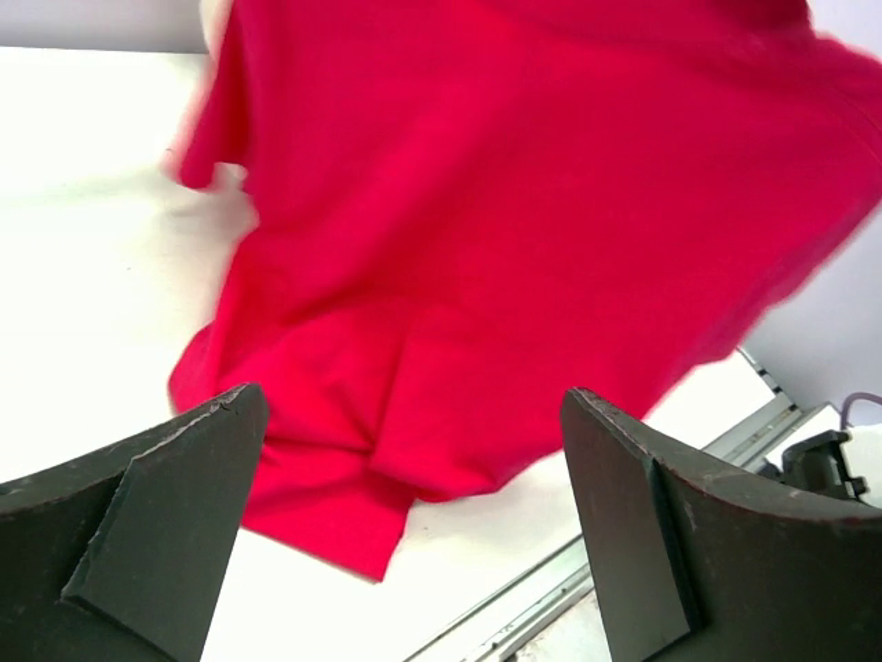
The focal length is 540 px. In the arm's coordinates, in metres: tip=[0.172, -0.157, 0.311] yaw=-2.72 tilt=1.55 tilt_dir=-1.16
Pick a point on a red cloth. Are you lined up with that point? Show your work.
Red cloth: at (521, 200)
Spot straight below the gripper: (260, 608)
Offset right in the picture: about 0.086 m
Offset up in the picture: about 0.193 m
Picture right, in the arm's axes = (cos(yaw), sin(yaw)) = (cos(-2.72), sin(-2.72)) = (-0.912, -0.409)
Picture up, in the arm's axes = (-sin(yaw), cos(yaw)) = (0.409, -0.912)
Move = offset right * picture right + offset up * picture up = 0.086 * (-0.912, -0.409) + 0.193 * (0.409, -0.912) = (0.001, -0.211) m
New position = tip + move = (0.172, -0.157) + (0.001, -0.211) = (0.173, -0.368) m
Distance to move = sqrt(0.001^2 + (-0.211)^2) = 0.211 m
Lined up (within 0.02 m)? 0.211 >= 0.02, so no
